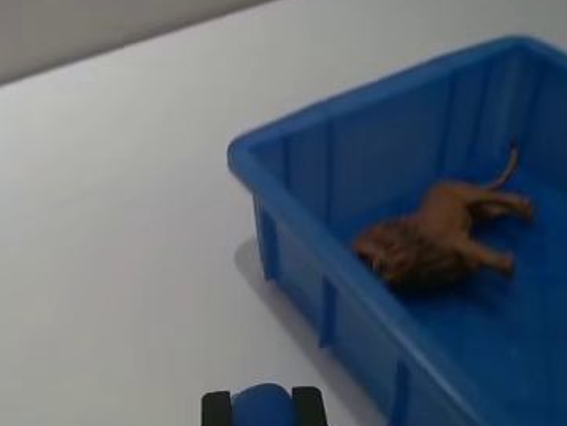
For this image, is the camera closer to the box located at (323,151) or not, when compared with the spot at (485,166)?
yes
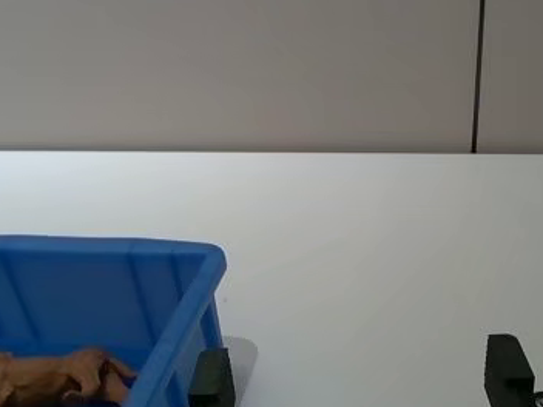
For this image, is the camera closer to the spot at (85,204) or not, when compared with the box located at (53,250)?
no
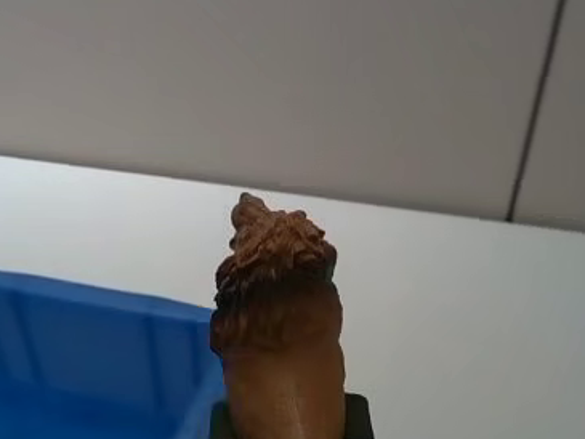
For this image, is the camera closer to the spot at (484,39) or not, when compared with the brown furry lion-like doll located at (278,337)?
no
